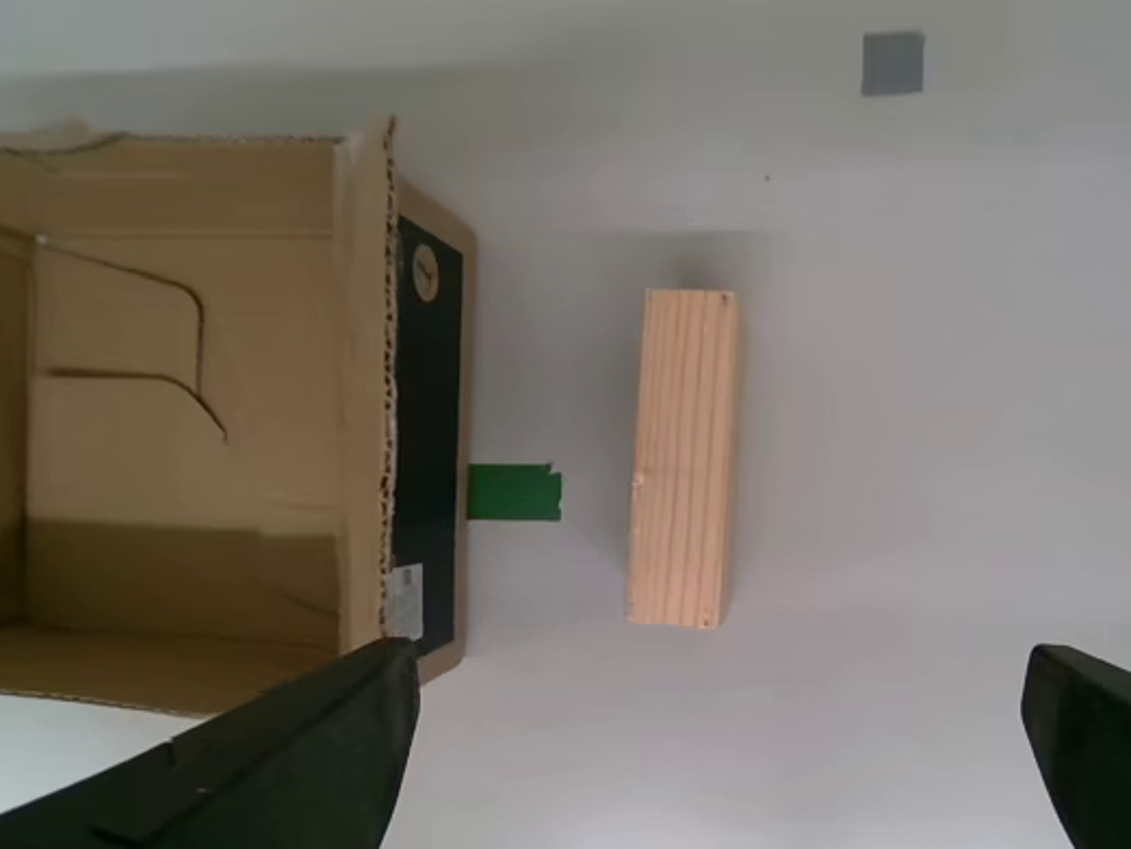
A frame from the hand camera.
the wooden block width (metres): 0.036
